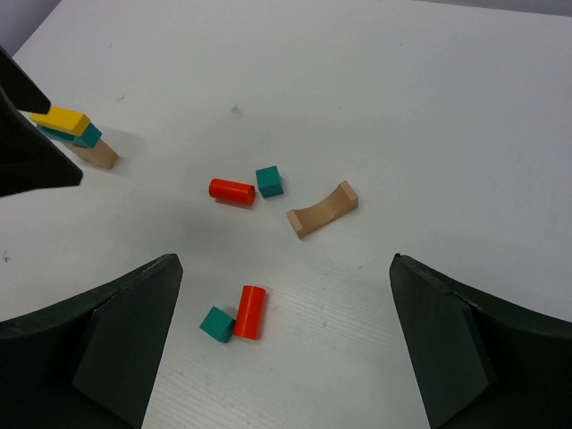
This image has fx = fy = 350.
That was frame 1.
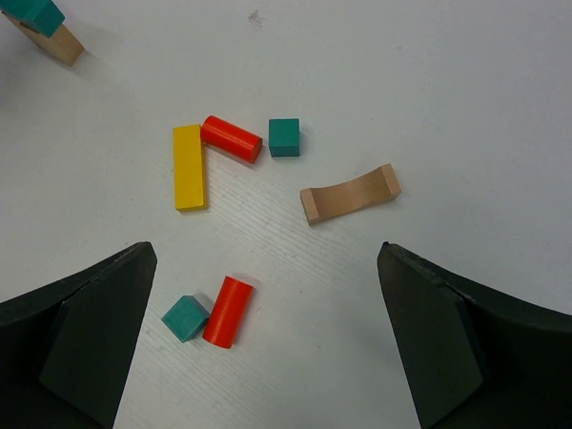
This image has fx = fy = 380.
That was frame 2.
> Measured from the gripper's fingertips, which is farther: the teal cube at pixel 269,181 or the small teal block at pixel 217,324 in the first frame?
The teal cube.
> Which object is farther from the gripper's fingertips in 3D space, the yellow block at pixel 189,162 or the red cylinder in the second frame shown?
The yellow block.
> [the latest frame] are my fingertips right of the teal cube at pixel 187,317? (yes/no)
Yes.
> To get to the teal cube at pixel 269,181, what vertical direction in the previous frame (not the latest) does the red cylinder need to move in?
Up.
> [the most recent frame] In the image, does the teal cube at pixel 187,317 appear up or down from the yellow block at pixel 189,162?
Down.
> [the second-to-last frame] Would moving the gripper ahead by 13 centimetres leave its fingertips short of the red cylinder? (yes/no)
No.
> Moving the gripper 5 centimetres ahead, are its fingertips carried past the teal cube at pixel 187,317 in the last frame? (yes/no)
Yes.
